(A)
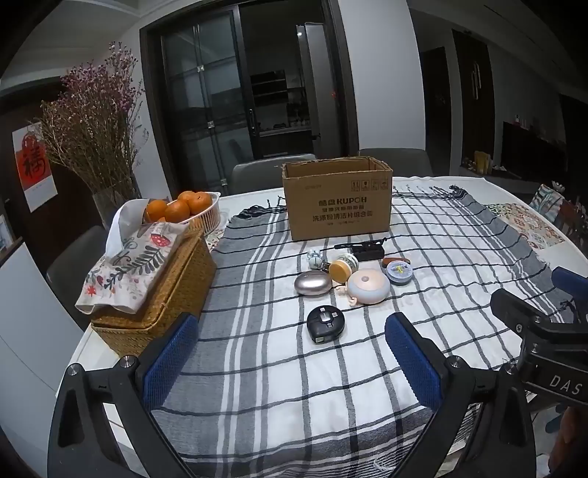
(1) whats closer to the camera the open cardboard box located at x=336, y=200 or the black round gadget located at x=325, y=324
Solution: The black round gadget
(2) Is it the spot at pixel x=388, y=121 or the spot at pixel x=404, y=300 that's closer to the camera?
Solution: The spot at pixel x=404, y=300
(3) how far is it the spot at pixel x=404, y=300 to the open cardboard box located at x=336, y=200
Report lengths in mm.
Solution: Roughly 240 mm
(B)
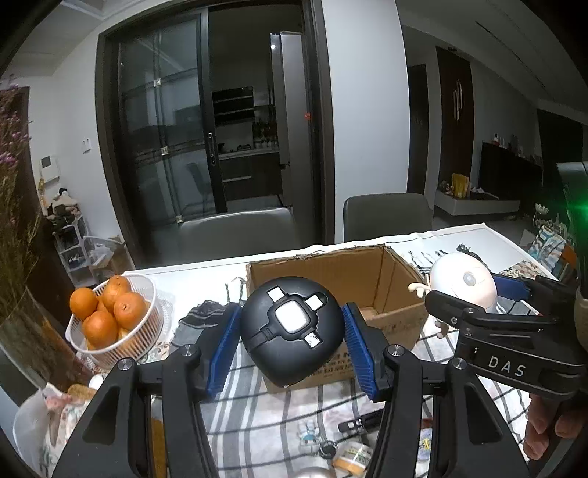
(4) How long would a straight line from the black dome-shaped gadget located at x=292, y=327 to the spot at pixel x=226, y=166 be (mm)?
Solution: Roughly 3292 mm
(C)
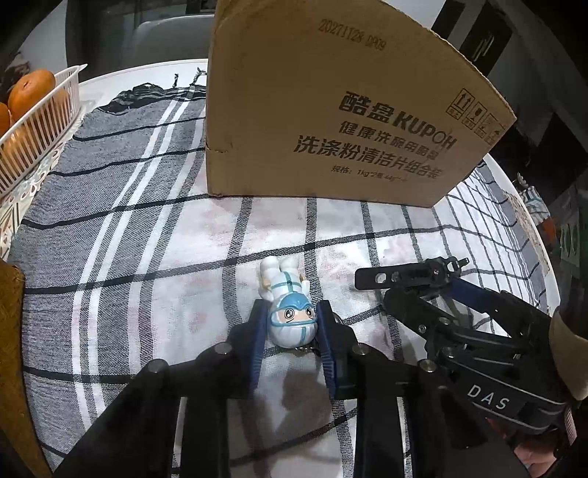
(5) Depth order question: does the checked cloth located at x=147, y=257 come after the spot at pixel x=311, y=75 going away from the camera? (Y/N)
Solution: Y
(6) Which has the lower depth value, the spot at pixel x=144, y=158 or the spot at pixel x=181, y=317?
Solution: The spot at pixel x=181, y=317
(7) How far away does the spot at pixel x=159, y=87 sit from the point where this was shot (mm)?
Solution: Roughly 215 mm
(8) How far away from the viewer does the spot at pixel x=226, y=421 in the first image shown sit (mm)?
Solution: Roughly 207 mm
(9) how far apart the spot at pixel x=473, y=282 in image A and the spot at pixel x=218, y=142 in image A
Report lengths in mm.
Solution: Roughly 1805 mm
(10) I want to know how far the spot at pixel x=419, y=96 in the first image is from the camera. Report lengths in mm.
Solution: Roughly 1225 mm
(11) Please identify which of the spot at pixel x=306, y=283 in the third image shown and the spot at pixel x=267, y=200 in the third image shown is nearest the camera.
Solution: The spot at pixel x=306, y=283 in the third image shown
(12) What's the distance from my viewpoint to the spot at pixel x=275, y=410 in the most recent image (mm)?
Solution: Roughly 100 mm
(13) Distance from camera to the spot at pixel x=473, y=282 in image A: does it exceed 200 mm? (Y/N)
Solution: Y
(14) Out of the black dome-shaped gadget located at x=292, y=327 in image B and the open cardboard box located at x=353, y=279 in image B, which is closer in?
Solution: The black dome-shaped gadget
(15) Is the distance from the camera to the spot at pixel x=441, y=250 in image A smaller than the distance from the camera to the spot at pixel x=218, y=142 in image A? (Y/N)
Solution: Y
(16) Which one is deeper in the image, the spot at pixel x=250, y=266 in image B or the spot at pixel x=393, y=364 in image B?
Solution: The spot at pixel x=250, y=266 in image B
